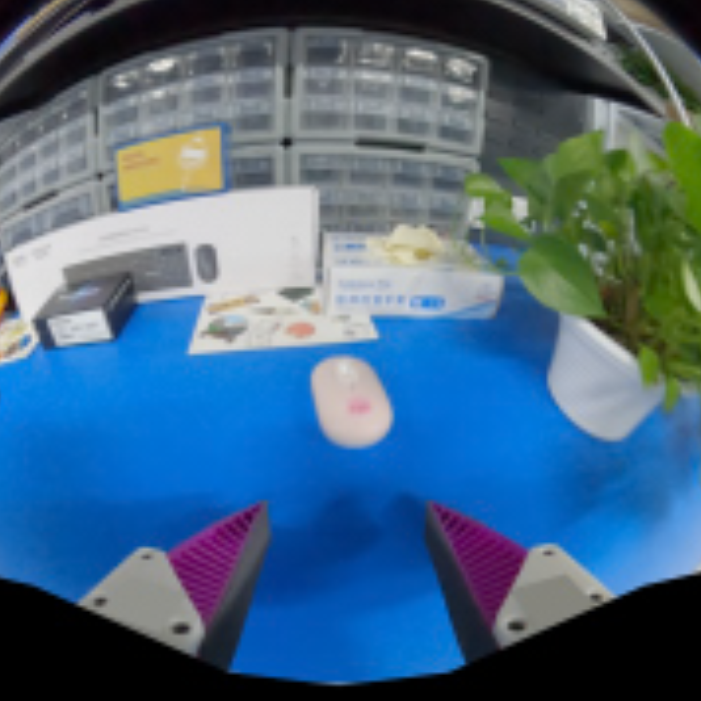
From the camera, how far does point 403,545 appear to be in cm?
20.0

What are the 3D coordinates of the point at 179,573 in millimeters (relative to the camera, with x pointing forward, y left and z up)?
(83, 55, -70)

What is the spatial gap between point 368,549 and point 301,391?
6.23 inches

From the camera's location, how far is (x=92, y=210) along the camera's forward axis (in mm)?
385

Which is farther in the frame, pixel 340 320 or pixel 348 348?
pixel 340 320

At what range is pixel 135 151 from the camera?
12.09 inches

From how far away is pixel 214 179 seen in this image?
35.7cm

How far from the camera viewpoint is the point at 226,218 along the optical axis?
0.391 m

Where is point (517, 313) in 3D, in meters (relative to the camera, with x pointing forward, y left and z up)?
(0.466, -0.247, 0.058)

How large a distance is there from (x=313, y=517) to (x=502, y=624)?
0.174 m

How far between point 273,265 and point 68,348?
1.017 ft

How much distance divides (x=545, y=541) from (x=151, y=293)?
53.9 cm

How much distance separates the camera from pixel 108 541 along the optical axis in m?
0.172

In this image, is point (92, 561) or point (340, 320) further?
point (340, 320)

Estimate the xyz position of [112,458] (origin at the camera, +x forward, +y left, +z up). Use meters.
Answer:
(0.231, 0.203, -0.089)

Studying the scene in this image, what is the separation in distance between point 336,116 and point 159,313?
36.0cm

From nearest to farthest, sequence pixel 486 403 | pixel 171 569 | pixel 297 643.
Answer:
pixel 171 569
pixel 297 643
pixel 486 403

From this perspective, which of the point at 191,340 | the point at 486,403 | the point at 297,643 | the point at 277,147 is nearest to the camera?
the point at 297,643

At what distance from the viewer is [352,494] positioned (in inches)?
9.11

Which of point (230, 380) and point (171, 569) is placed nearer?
point (171, 569)

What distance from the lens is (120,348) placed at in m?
0.351

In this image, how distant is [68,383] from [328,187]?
0.427 m

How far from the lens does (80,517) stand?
180 millimetres
